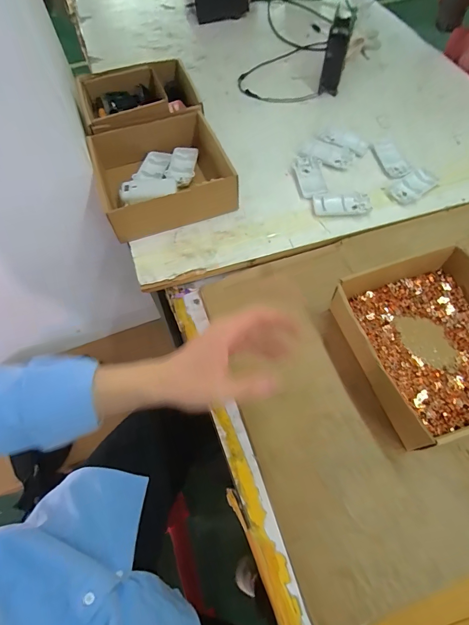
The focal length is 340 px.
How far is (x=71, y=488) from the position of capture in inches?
19.73

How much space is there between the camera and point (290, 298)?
0.516 m

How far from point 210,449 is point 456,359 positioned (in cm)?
42.7

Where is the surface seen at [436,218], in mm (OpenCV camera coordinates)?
(330, -154, 557)

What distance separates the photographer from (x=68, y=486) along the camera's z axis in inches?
19.85

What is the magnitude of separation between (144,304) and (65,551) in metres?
0.523

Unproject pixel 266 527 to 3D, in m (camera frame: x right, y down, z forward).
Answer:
(0.035, 0.235, 0.372)

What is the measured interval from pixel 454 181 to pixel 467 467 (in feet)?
1.529

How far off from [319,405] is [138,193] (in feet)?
1.449

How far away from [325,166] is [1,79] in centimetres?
48.5

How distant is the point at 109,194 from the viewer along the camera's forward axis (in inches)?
25.57

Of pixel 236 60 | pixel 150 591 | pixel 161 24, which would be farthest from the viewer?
pixel 161 24

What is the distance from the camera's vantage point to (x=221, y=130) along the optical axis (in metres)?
0.718

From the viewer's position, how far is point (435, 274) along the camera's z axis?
0.481 metres

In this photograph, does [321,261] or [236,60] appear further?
[236,60]

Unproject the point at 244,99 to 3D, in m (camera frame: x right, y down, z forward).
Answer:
(0.022, -0.456, 0.730)

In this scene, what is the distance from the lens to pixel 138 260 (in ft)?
1.749

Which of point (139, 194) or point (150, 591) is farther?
point (139, 194)

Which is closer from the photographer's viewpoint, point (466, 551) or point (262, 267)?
point (466, 551)

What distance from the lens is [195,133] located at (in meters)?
0.621

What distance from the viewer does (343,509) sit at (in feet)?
1.197

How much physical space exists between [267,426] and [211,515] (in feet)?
2.303

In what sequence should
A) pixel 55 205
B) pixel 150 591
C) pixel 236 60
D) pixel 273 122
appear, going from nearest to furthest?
pixel 150 591 → pixel 55 205 → pixel 273 122 → pixel 236 60
